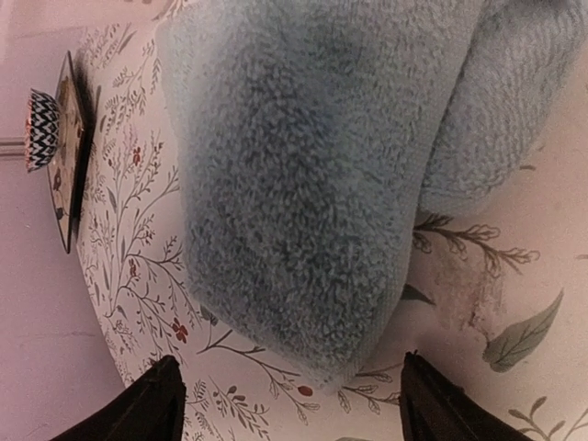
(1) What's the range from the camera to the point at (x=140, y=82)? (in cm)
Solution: 19.7 cm
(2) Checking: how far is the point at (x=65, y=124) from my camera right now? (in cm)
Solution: 33.8 cm
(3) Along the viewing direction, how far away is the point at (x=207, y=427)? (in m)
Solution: 0.191 m
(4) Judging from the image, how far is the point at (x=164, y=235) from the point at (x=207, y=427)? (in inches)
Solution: 5.7 in
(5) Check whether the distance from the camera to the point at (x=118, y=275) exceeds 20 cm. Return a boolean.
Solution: True
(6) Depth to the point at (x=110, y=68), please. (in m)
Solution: 0.242 m
